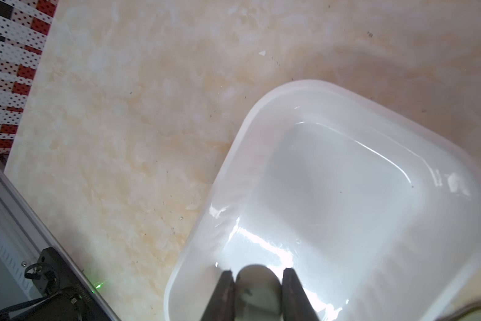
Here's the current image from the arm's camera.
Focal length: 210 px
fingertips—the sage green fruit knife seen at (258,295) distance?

About 0.012 m.

